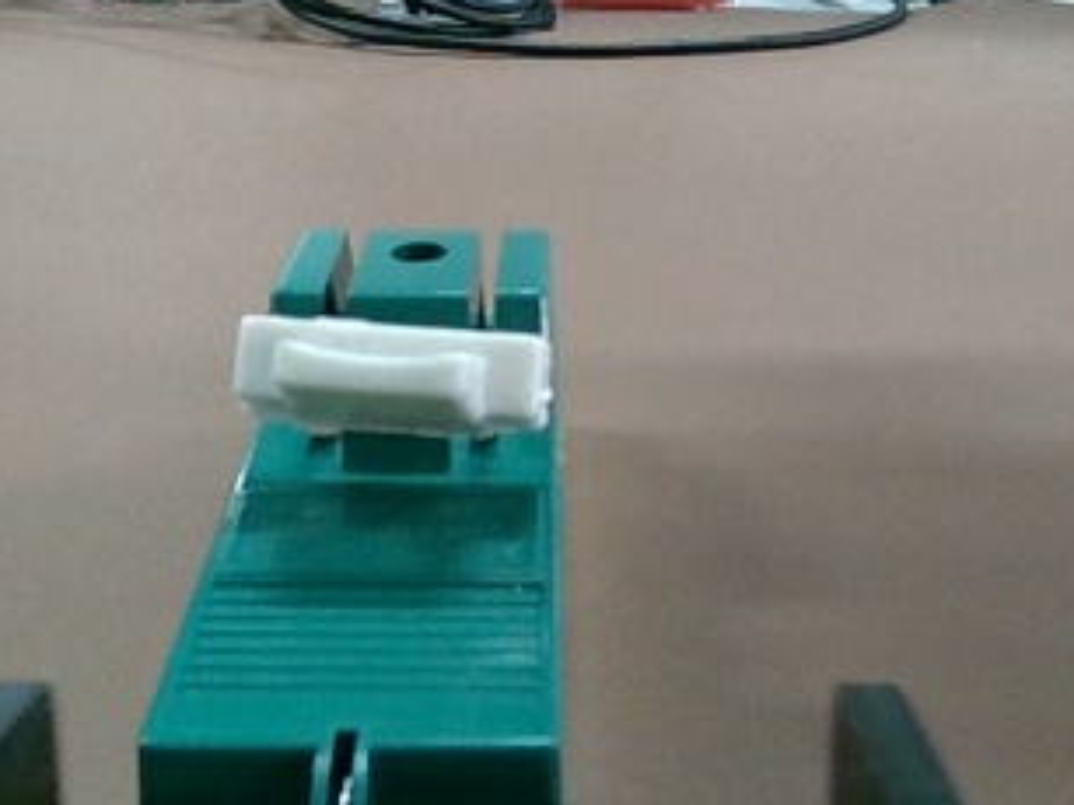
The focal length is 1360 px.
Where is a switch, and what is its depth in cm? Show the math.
Pixel: (369, 593)
Edges: (190, 602), (561, 602)
Size in the image = 561 - 190 = 371 px
True size ≈ 4.3 cm
Distance from the camera = focal length × true size / size in the image = 1360 × 4.3 / 371 = 15.8 cm
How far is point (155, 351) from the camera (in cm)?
29.1
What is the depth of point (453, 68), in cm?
52.8
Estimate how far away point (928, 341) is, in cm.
29.8
